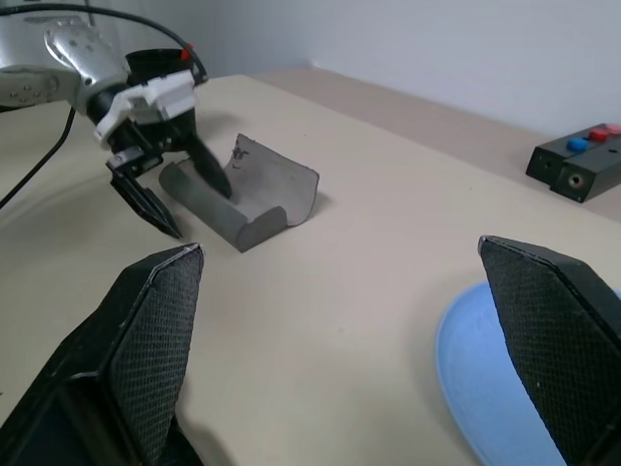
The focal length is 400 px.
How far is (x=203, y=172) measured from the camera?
0.395m

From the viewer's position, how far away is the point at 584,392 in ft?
0.211

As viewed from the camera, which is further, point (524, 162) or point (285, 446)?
point (524, 162)

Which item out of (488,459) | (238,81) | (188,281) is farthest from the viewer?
(238,81)

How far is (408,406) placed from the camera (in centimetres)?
23.1

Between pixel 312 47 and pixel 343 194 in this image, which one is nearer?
pixel 343 194

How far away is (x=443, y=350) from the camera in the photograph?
248 millimetres

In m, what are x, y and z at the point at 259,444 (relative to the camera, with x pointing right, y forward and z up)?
(-0.027, 0.213, -0.115)

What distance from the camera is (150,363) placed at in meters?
0.067

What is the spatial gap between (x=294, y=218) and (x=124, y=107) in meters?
0.179

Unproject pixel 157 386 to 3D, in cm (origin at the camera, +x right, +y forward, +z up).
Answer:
(-2.7, 7.0, -2.7)

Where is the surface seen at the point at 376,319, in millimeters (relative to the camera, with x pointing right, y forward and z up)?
(48, 290, -63)

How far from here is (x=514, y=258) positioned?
8.6 centimetres

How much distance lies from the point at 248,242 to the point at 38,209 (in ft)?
0.741

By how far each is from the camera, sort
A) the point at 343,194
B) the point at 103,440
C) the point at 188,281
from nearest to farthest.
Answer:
the point at 103,440 → the point at 188,281 → the point at 343,194

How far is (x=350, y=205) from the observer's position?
1.382ft

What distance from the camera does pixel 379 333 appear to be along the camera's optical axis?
27.9cm

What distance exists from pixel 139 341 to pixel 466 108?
74.3cm

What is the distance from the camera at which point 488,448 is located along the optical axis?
205mm

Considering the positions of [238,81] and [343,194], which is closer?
[343,194]

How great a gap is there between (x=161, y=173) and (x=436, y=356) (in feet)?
1.071

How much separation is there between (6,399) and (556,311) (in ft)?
0.941

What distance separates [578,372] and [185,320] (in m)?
0.075
